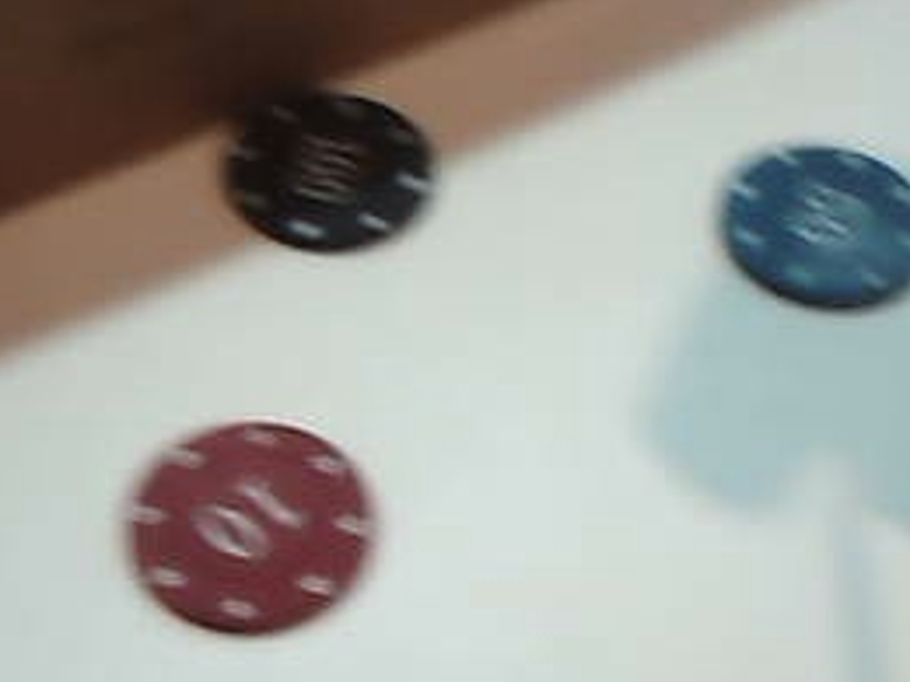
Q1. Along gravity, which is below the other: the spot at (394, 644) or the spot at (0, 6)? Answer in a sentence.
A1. It's the spot at (394, 644).

